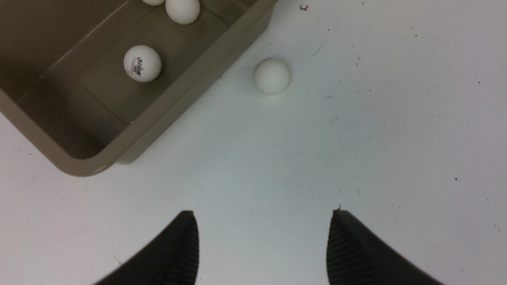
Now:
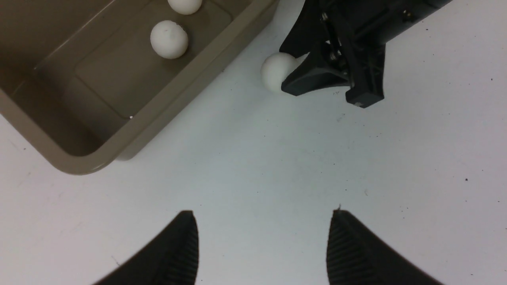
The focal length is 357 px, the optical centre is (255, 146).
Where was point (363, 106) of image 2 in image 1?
moved
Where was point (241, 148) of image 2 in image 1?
[238, 151]
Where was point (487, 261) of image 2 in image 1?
[477, 257]
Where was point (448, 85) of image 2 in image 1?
[437, 89]
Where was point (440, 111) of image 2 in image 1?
[429, 113]
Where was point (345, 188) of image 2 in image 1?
[339, 188]
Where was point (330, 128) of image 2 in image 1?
[323, 131]
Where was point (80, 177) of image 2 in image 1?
[83, 181]
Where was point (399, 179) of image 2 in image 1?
[390, 179]
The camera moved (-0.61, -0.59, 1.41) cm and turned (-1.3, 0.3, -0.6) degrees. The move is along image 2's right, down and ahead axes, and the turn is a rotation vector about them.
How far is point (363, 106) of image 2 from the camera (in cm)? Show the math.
Same point in image 1: it moved, so can't triangulate
Estimated depth ≈ 28.2 cm
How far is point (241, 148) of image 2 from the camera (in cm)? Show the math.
Same point in image 1: (238, 151)
Lens distortion: small
With the camera's turn undone = (238, 151) rotated by (1.3, -0.3, 0.6) degrees = (236, 143)
Shift in x = 236 − 241 = -5 px, too small to triangulate
Estimated depth ≈ 37.9 cm
